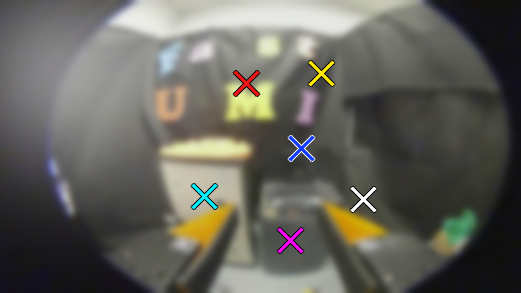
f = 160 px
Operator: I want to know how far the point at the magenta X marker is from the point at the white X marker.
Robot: 0.648 metres.
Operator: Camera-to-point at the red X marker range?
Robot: 1.034 metres.
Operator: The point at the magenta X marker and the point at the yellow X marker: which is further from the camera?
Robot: The point at the yellow X marker.
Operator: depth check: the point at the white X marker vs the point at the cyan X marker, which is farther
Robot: The point at the white X marker.
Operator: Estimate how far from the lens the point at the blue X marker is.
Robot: 0.760 metres.
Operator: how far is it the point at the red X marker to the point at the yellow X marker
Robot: 0.575 metres.
